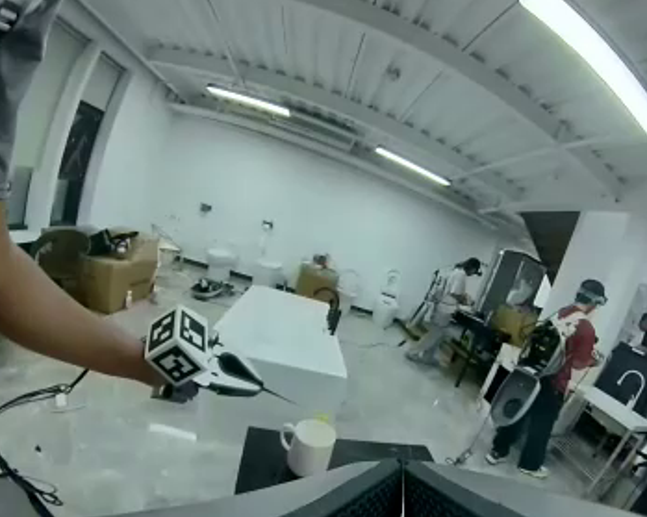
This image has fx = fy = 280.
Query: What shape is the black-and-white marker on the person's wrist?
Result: A cube
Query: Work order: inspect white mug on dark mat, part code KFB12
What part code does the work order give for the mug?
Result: The work order gives the part code as KFB12.
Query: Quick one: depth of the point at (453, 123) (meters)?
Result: Roughly 2.79 metres from the viewpoint.
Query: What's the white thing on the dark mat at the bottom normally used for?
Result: It's normally used for drinking hot drinks like coffee or tea.
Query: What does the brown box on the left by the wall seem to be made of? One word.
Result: Cardboard
